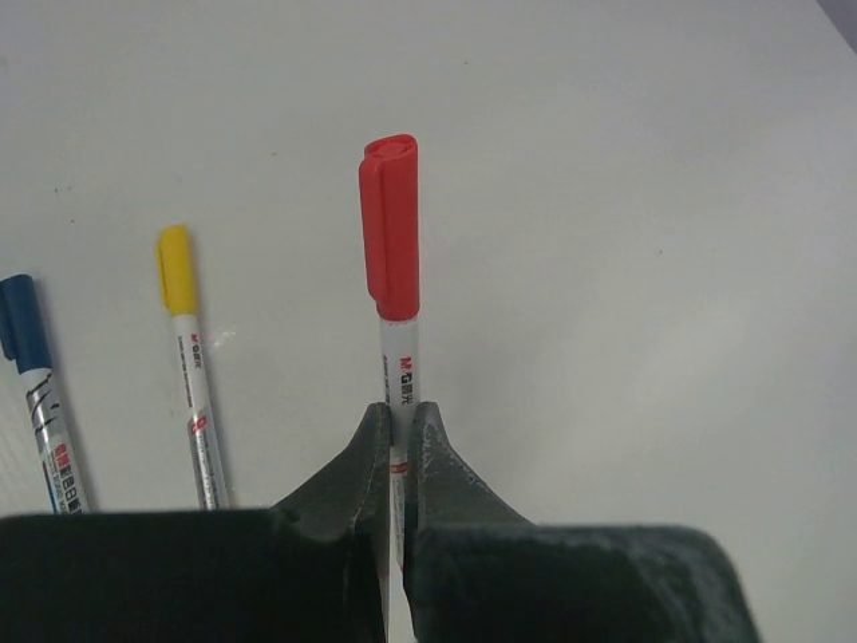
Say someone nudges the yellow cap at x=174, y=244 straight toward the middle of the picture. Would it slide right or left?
right
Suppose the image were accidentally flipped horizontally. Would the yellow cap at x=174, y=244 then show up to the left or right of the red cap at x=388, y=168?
right
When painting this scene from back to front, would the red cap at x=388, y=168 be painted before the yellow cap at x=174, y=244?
no
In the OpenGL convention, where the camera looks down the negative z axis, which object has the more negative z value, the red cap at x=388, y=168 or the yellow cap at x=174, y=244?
the yellow cap
